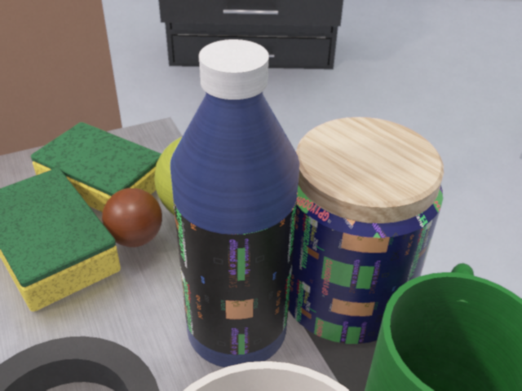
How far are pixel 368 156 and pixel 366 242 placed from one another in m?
0.049

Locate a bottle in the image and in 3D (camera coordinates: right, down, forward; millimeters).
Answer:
(235, 211), at (-12, 7, 269)

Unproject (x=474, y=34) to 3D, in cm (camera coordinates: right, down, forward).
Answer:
(91.3, -68.9, 249.6)

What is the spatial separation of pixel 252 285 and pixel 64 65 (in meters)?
0.514

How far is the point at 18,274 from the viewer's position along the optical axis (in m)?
0.367

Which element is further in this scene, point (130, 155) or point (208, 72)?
point (130, 155)

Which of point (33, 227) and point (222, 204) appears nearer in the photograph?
point (222, 204)

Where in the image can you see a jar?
[360, 223]

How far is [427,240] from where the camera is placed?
32.5cm

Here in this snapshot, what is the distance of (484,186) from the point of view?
1.718 meters

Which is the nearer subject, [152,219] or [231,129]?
[231,129]

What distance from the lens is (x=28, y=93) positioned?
70.4cm

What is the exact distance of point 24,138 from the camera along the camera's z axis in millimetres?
734

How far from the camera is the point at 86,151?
468mm

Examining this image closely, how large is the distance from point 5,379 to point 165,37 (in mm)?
2249

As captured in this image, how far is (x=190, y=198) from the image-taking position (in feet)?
0.898

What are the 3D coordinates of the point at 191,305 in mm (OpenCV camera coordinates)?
(-40, 63, 332)

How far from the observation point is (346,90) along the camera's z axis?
2118 millimetres

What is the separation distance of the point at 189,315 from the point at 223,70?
0.161 meters
